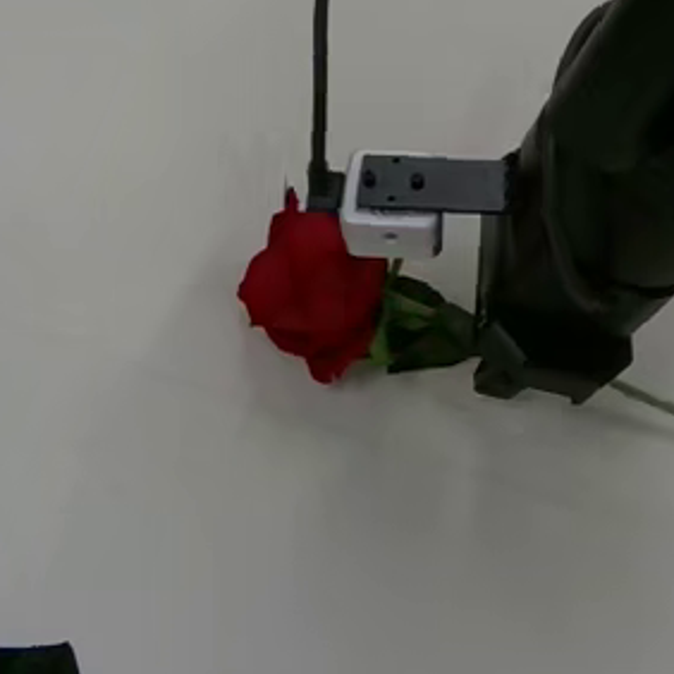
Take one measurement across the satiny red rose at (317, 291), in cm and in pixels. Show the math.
Real span ≈ 6.4 cm
Endpoints: (266, 248), (372, 337)
Apparent span = √((372 − 266)² + (337 − 248)²) = 138 px
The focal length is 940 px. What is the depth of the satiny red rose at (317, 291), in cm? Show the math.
Depth = focal length × real span / apparent span = 940 × 6.4 / 138 = 43.6 cm
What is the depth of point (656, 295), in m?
0.349
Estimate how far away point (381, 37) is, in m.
0.599
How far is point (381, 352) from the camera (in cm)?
43.8
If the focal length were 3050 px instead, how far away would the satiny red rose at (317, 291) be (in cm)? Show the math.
Depth = focal length × real span / apparent span = 3050 × 6.4 / 138 = 141.4 cm
